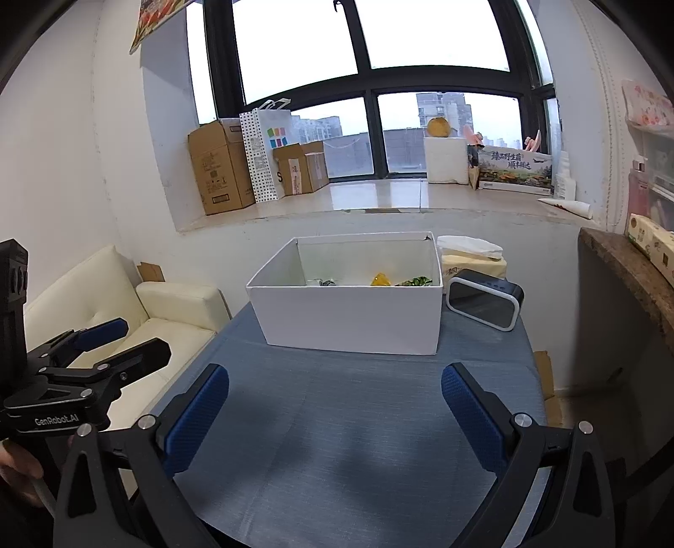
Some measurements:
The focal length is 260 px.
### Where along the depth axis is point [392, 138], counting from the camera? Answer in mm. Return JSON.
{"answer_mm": 990}

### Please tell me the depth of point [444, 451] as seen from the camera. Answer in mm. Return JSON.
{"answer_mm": 230}

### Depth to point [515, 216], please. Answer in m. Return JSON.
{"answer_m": 0.497}

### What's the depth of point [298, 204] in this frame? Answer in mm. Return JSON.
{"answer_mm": 817}

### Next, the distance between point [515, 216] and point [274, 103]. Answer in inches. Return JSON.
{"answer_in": 39.2}

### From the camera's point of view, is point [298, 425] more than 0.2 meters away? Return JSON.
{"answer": true}

